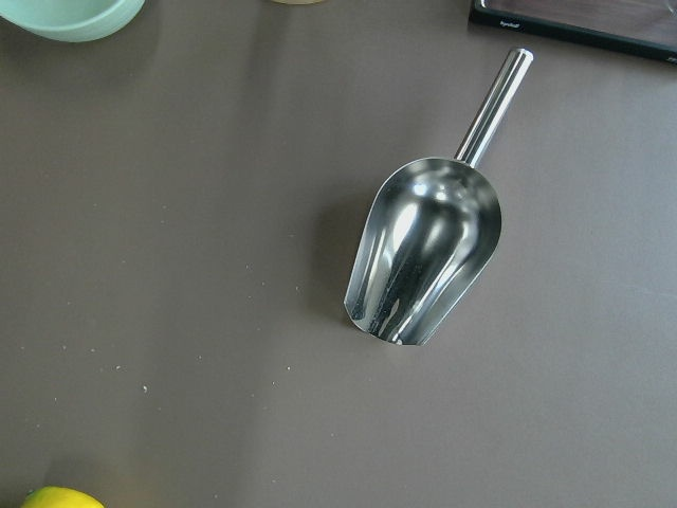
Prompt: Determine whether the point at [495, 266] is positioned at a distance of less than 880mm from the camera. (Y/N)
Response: Y

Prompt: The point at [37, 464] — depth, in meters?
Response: 0.376m

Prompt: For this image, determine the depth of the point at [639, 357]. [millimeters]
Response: 395mm

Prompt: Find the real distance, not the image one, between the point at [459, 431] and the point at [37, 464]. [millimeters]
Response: 329mm

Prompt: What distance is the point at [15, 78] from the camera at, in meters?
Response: 0.403m

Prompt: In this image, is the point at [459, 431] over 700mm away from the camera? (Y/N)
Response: N

